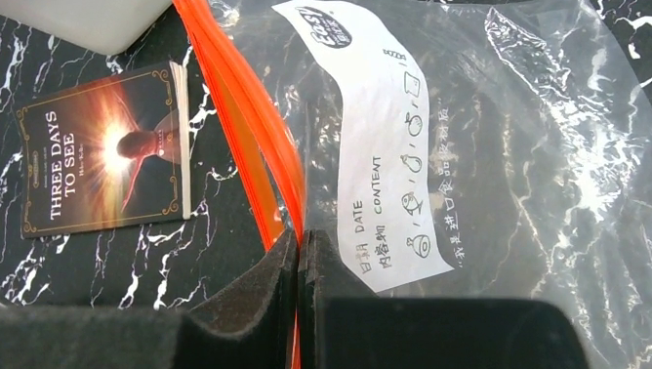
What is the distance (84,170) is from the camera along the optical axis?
0.418 meters

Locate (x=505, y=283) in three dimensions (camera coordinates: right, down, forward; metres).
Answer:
(0.120, 0.067, 0.282)

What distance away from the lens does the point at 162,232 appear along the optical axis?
386 millimetres

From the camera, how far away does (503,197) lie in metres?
0.292

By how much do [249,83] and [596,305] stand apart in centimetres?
25.3

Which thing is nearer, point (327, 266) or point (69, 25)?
point (327, 266)

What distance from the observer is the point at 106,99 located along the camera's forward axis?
0.410 meters

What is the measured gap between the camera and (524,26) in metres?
0.303

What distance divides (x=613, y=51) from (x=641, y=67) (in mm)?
20

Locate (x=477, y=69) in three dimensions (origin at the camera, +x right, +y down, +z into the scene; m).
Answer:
(0.111, -0.084, 0.311)

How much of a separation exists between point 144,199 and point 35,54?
258mm

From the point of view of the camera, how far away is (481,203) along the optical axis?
297 millimetres

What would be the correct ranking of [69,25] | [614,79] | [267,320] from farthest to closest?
[69,25] → [614,79] → [267,320]

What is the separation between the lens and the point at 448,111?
316 mm

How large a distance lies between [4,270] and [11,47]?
0.872ft

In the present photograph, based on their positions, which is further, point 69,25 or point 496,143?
point 69,25

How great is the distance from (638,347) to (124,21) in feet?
1.554

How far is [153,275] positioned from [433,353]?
395 millimetres

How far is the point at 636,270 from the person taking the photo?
0.258m

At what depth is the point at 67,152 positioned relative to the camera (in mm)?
429

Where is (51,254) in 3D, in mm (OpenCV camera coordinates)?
(-284, 72, 432)

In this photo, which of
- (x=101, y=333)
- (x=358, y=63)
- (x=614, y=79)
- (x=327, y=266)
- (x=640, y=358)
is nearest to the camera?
(x=101, y=333)

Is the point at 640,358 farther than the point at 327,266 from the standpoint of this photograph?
Yes
